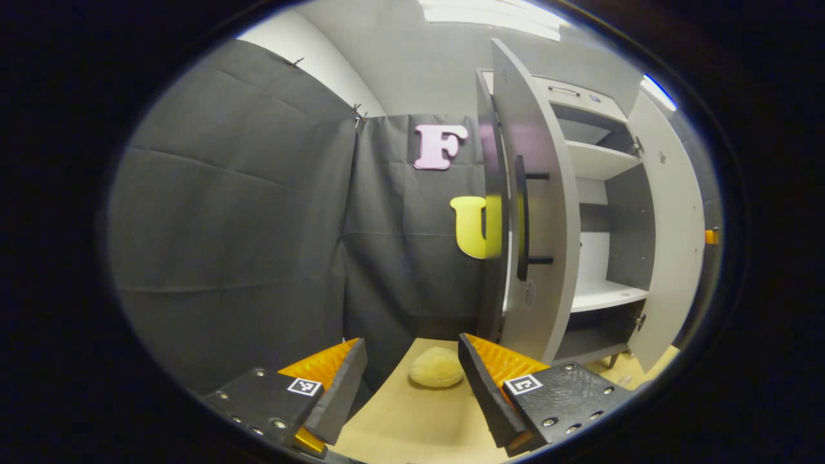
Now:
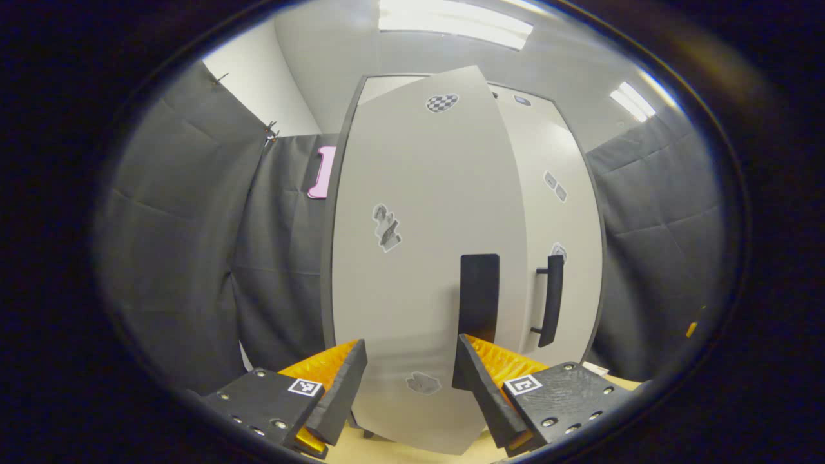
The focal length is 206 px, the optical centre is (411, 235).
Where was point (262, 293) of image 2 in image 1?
[374, 256]
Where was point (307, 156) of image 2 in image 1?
[404, 133]
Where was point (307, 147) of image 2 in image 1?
[402, 126]
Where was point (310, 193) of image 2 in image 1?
[417, 165]
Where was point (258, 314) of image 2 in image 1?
[367, 276]
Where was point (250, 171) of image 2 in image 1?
[349, 146]
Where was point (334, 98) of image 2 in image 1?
[398, 82]
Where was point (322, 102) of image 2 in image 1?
[386, 86]
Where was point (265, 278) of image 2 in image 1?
[378, 241]
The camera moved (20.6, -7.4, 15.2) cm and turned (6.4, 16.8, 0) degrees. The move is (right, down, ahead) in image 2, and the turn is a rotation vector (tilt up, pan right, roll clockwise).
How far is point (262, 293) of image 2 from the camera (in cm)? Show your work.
Match in image 1: (374, 256)
Lens distortion: too large to triangulate
Estimated depth ≈ 68.1 cm
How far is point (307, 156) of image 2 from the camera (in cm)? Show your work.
Match in image 1: (404, 133)
Lens distortion: too large to triangulate
Estimated depth ≈ 93.4 cm
